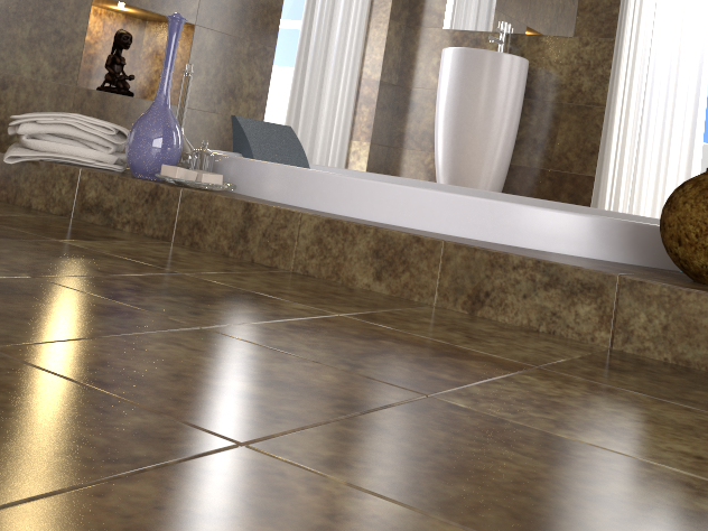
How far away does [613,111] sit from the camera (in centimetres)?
485

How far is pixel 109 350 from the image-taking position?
110 centimetres

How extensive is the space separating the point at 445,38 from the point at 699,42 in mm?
1407

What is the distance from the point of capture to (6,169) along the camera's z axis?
252 cm

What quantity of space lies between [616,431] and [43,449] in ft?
2.05

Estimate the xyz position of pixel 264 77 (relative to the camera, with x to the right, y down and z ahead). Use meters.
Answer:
(-0.42, -0.87, 4.51)

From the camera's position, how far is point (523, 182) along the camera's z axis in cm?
517

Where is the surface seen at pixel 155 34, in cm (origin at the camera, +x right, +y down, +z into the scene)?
(-88, -100, 415)

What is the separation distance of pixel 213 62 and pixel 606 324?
9.37 feet

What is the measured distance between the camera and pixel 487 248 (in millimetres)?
1829

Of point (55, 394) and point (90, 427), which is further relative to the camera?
point (55, 394)

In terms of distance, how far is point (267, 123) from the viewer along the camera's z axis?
11.0ft

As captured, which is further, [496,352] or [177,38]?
[177,38]

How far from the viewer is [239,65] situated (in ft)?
14.2

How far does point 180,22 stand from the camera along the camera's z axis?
2311mm

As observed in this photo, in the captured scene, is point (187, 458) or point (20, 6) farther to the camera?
point (20, 6)

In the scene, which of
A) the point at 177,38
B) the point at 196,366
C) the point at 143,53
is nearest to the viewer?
the point at 196,366

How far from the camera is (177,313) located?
138 cm

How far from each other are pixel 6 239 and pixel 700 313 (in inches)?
48.5

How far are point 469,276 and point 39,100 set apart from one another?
218cm

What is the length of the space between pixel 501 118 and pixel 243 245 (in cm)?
301

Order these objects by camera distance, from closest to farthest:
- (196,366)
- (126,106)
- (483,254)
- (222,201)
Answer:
1. (196,366)
2. (483,254)
3. (222,201)
4. (126,106)

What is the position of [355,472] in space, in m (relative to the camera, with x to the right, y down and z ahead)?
(0.00, 0.16, 0.83)
